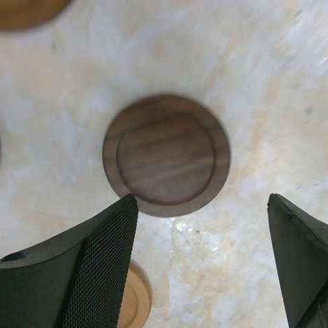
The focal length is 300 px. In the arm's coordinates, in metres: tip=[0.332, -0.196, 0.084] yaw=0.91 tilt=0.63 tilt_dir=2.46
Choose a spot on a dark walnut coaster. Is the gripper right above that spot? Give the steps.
Dark walnut coaster: pixel (167, 154)
Spot straight below the gripper: (201, 169)
Error right in the picture ≈ -0.025 m
Error up in the picture ≈ 0.011 m
Picture right, in the arm's axes = (cos(yaw), sin(yaw)) = (cos(0.91), sin(0.91)) = (0.614, 0.790)
Picture up, in the arm's axes = (-sin(yaw), cos(yaw)) = (-0.790, 0.614)
Move = error right × picture right + error up × picture up = -0.025 × (0.614, 0.790) + 0.011 × (-0.790, 0.614) = (-0.024, -0.013) m
Goal = tip + move = (0.332, -0.196) + (-0.024, -0.013) = (0.308, -0.209) m
Length of the move = √((-0.024)² + (-0.013)²) = 0.027 m
Lined up (within 0.02 m)? 0.027 ≥ 0.02, so no
